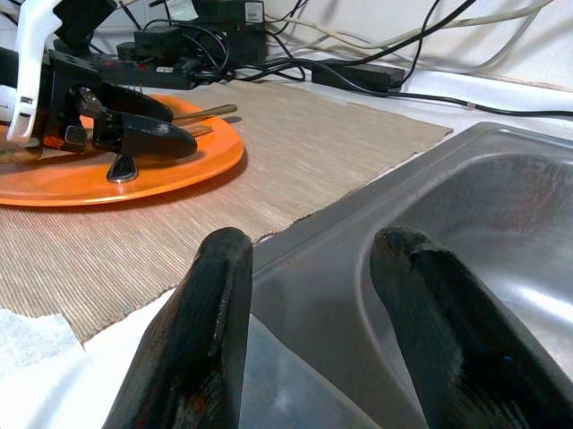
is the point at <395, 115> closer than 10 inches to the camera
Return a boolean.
False
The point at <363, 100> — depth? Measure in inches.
20.1 inches
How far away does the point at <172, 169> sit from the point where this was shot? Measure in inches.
10.8 inches
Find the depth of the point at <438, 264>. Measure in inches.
3.0 inches
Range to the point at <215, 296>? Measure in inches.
2.7 inches
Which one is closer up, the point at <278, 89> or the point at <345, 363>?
The point at <345, 363>
